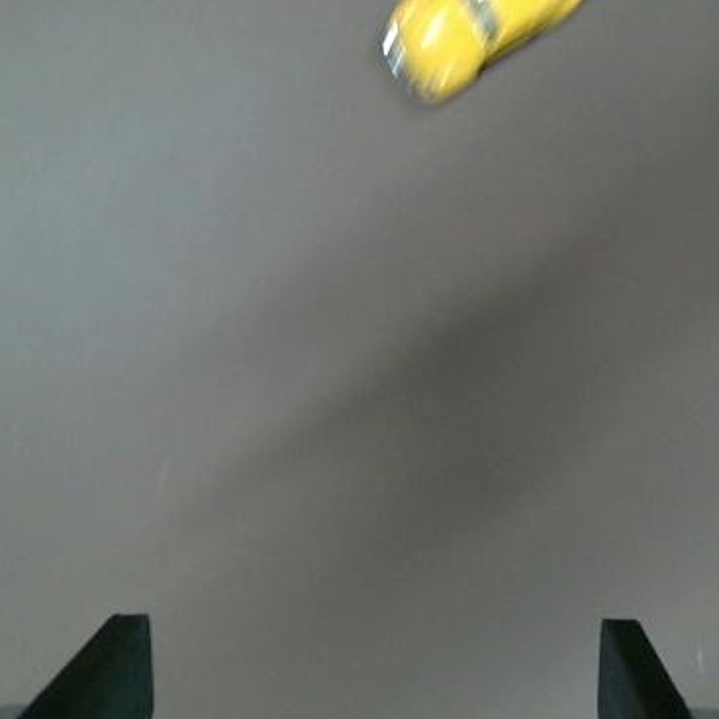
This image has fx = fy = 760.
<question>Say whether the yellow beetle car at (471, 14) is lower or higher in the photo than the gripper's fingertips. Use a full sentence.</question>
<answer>In the photo, the yellow beetle car at (471, 14) appears higher than the gripper's fingertips.</answer>
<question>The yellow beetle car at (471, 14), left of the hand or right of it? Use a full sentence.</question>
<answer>To bring the tool in line with the yellow beetle car at (471, 14), nudge it right.</answer>
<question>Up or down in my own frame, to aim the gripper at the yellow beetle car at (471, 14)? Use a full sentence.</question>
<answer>In the gripper's frame, pointing straight at the yellow beetle car at (471, 14) requires the gripper to move up.</answer>
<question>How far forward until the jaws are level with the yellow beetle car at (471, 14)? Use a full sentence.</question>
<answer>Along the tool axis, the yellow beetle car at (471, 14) sits beyond the tool tip by 21.2 cm.</answer>
